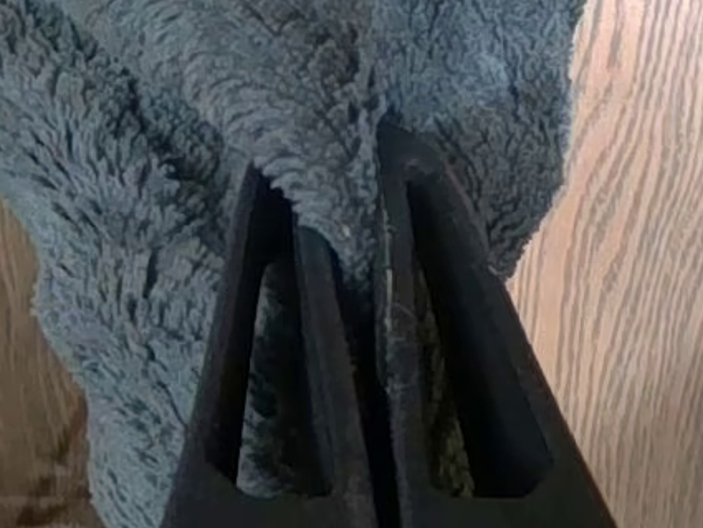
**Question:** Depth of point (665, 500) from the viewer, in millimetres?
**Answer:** about 590 millimetres

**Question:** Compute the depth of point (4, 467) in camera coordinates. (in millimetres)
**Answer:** about 542 millimetres

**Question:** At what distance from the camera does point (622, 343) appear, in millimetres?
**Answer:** about 539 millimetres

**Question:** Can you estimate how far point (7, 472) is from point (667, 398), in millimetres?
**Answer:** about 339 millimetres

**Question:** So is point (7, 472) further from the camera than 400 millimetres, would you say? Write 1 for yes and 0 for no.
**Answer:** 1

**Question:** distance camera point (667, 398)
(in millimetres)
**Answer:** about 557 millimetres

